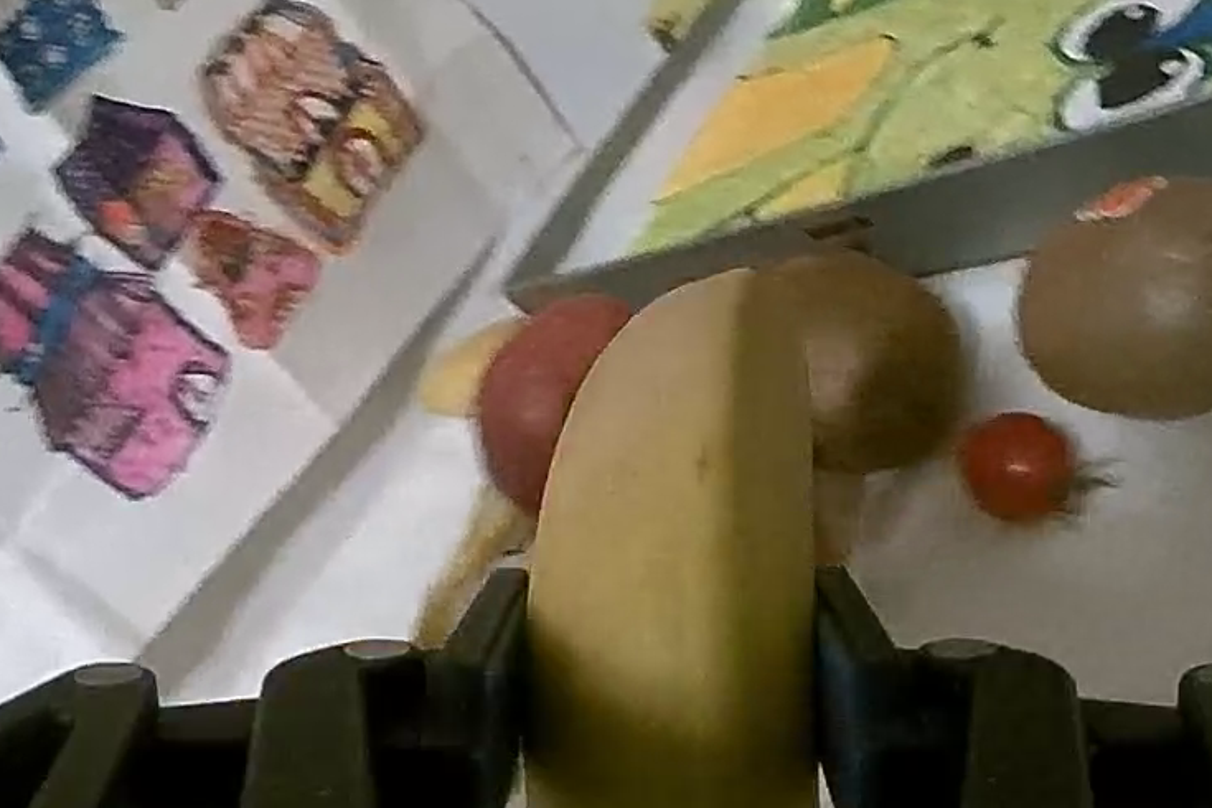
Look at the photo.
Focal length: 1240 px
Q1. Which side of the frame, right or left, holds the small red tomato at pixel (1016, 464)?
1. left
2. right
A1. 2

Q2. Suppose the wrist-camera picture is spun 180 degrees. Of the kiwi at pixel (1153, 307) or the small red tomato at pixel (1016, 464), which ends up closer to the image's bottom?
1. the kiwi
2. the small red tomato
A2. 1

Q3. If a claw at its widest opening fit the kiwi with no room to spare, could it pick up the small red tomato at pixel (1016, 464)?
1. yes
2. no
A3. 1

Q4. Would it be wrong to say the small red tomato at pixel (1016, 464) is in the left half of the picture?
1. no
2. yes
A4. 2

